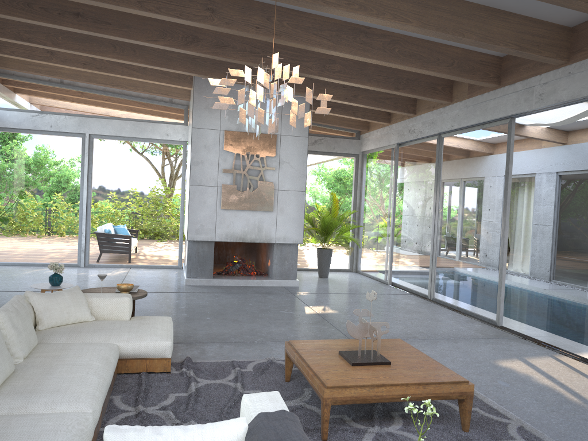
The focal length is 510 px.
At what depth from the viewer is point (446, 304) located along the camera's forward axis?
7970 millimetres

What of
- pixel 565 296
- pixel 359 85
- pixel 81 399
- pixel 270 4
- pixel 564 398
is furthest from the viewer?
pixel 565 296

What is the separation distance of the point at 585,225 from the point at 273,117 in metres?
9.69

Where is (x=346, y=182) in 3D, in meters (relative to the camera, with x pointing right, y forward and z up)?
(1.19, 11.55, 0.87)

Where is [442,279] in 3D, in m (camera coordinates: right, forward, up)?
(2.37, 8.13, -0.94)

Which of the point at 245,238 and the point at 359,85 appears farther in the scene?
the point at 245,238

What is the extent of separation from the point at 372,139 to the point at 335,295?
397 centimetres

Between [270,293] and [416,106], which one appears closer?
[270,293]

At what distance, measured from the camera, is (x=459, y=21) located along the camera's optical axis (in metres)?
5.15

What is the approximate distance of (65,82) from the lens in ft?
33.2

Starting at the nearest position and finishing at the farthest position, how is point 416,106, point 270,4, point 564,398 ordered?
point 564,398 → point 270,4 → point 416,106

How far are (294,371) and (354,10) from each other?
3410 mm

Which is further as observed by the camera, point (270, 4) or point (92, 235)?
point (92, 235)

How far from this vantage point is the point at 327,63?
727 cm

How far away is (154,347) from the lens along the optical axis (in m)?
4.20

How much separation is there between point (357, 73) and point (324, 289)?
372cm

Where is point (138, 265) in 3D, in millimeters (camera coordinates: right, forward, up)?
(-3234, 10564, -923)

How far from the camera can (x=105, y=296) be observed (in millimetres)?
4841

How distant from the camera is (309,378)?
346 centimetres

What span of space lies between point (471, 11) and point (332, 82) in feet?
11.6

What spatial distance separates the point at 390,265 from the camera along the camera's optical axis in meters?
9.85

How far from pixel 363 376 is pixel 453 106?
5489 mm

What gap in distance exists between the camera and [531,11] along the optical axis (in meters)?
5.21
